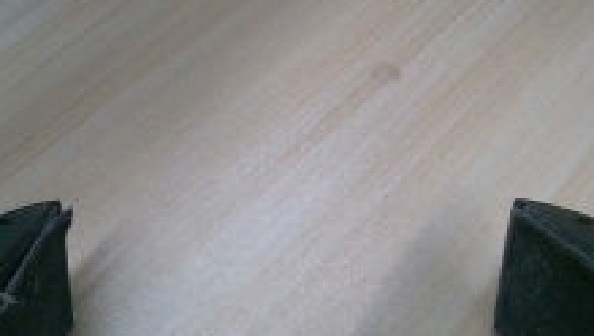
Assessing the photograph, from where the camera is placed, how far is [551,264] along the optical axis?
0.083 m

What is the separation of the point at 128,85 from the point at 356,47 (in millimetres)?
52

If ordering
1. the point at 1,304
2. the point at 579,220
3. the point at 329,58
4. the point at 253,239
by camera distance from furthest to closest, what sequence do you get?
the point at 329,58, the point at 253,239, the point at 579,220, the point at 1,304

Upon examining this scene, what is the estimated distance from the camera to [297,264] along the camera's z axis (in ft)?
0.353

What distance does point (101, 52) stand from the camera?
0.426 feet

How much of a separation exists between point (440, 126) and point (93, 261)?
0.075 metres

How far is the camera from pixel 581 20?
149 mm

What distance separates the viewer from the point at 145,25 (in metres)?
0.135

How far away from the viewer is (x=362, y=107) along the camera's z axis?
0.128 metres

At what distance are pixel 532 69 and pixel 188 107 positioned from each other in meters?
0.077

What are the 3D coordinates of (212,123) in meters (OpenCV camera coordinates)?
(-0.018, -0.009, 0.122)

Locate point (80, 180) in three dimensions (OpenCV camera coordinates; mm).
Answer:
(-43, 2, 112)

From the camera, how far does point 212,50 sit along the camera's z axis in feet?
0.436

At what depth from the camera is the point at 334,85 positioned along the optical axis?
0.131 metres

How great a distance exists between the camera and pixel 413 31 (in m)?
0.142

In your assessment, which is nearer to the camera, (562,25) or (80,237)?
(80,237)

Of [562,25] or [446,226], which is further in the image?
[562,25]

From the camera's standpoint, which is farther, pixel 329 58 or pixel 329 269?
pixel 329 58

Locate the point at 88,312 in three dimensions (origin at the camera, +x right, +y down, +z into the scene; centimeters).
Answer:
(-3.7, 2.5, 9.8)

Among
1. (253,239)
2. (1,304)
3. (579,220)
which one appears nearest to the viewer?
(1,304)

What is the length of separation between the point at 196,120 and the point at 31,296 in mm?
59

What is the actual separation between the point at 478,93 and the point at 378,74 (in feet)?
0.071

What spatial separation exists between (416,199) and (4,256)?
0.077m
